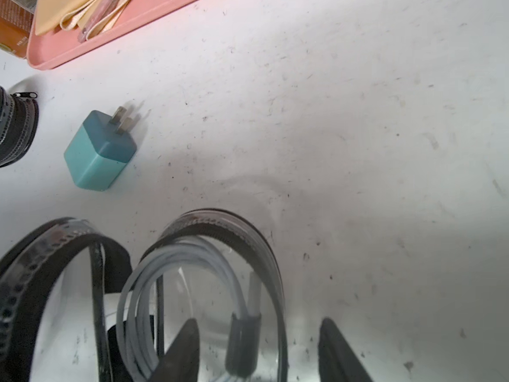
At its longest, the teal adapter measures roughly 6.8 cm.
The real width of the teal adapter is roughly 4.4 cm.
